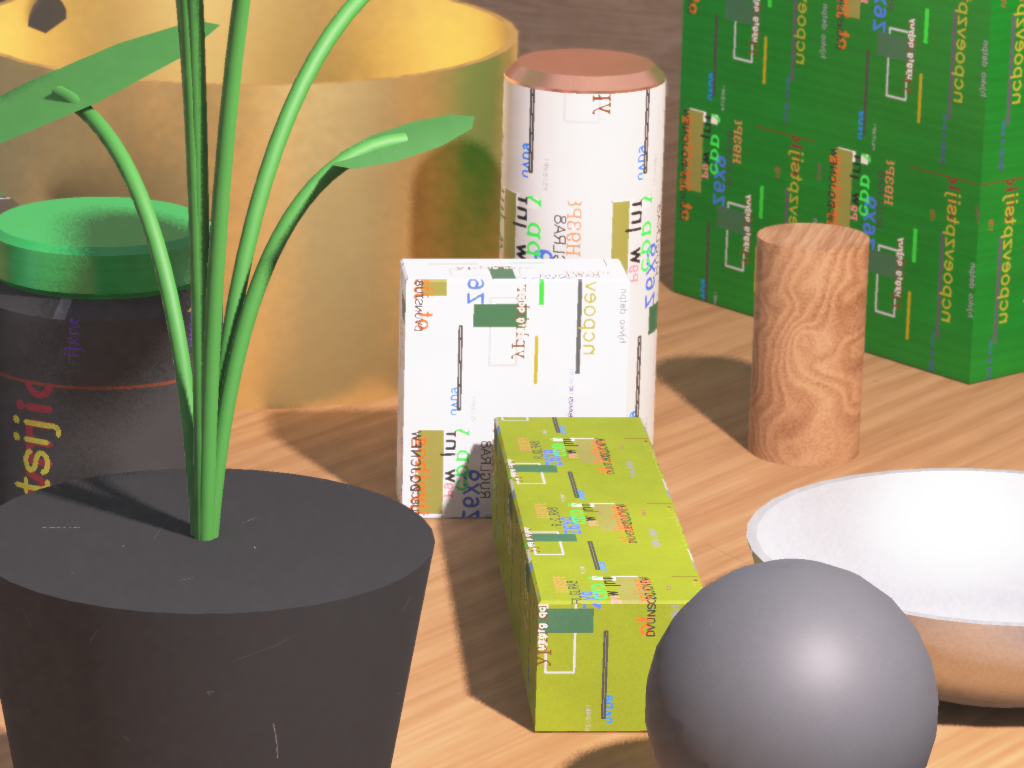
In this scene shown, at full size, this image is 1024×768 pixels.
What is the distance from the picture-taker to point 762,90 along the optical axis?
1511mm

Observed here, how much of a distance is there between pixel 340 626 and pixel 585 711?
0.20m

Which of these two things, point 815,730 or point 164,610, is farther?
point 815,730

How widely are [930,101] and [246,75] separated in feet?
0.92

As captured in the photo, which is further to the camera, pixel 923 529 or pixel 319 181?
pixel 923 529

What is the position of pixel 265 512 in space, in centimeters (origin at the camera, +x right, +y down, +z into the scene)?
(-5.9, 3.1, 97.4)

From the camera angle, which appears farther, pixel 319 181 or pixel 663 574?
pixel 663 574

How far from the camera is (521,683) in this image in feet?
3.76

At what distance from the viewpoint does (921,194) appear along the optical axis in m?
1.46

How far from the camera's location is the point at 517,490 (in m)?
1.19

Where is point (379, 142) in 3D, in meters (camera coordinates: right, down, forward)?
(-0.031, -0.056, 0.946)

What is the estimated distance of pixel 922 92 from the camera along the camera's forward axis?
144.7cm

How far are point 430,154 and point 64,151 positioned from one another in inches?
4.97

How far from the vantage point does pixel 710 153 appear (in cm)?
153.9

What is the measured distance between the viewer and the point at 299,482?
998 mm

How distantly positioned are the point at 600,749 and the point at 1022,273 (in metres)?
0.42

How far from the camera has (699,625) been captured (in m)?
1.01
